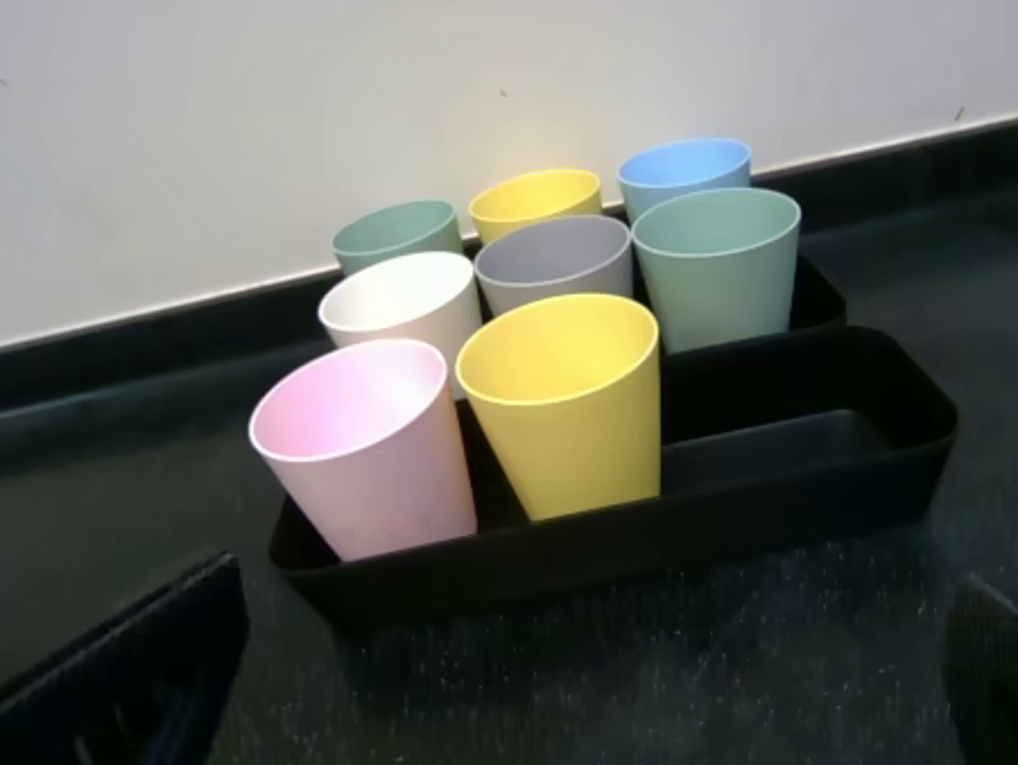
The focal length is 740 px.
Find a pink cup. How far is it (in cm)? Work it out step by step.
Pixel: (372, 444)
Edges: (273, 471), (458, 429)
Size in pixels = √((458 - 273)² + (471 - 429)²) = 190 px
Real size ≈ 6.6 cm
Distance from the camera = focal length · real size / size in pixels = 740 · 6.6 / 190 = 25.7 cm
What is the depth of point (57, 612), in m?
0.34
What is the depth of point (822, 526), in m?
0.28
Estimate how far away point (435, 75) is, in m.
0.47
